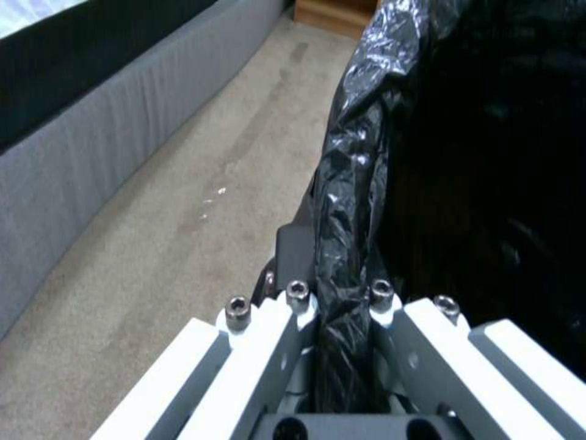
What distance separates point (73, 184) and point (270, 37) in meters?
1.018

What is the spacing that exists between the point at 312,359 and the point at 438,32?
0.116m

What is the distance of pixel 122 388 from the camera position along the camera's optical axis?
0.420m

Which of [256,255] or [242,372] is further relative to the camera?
[256,255]

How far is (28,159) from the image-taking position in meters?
0.411

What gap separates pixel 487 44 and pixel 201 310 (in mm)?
474

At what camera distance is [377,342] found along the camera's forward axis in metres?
0.097

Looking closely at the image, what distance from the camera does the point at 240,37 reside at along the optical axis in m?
1.006

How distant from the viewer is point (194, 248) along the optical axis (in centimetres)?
58.1

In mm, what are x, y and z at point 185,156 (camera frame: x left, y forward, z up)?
(267, 739, 116)

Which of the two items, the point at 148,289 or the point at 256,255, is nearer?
the point at 148,289

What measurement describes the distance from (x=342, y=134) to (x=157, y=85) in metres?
0.666

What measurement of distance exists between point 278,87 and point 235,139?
0.304 meters

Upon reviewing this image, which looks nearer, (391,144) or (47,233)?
(391,144)

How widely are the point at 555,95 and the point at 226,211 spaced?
56.9cm

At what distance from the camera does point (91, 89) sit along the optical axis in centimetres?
49.3

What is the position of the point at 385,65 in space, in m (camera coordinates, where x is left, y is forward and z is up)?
(-0.037, 0.120, 0.046)

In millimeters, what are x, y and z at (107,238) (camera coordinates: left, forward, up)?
(352, 560, -26)

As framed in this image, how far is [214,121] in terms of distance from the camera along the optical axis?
33.52 inches

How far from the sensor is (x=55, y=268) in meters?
0.505

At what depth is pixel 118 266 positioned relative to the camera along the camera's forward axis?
0.530 m

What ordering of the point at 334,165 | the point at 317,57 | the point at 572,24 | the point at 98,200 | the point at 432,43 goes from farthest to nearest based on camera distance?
1. the point at 317,57
2. the point at 98,200
3. the point at 572,24
4. the point at 432,43
5. the point at 334,165

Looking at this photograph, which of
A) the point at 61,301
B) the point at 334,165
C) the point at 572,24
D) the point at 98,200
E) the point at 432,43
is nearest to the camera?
the point at 334,165
